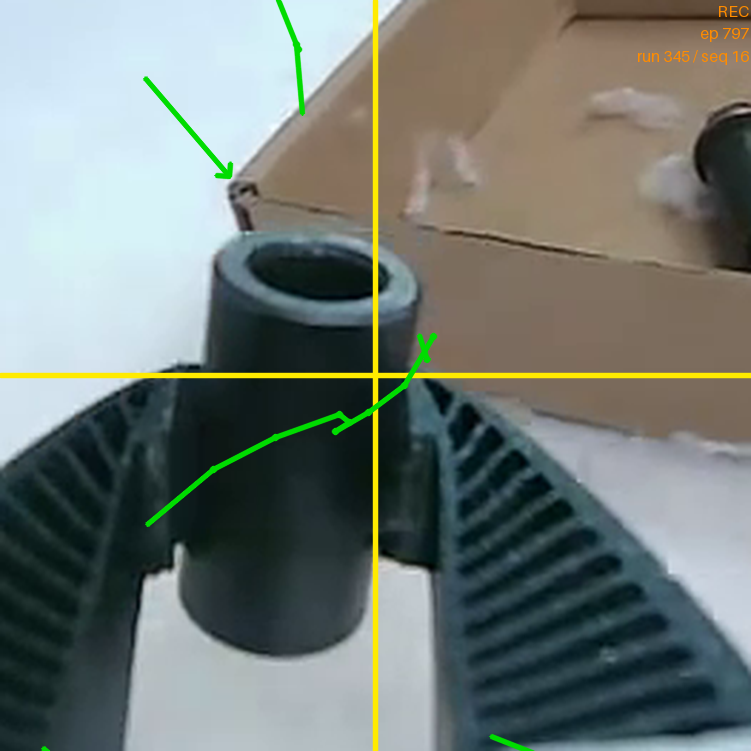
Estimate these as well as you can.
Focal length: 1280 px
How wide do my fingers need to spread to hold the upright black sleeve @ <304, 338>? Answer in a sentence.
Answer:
That'd be about 0.9 inches.
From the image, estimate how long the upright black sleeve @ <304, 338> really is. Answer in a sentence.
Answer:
It's 1.6 inches long.
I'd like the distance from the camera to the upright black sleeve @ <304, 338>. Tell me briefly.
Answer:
Looks like 4.5 inches.
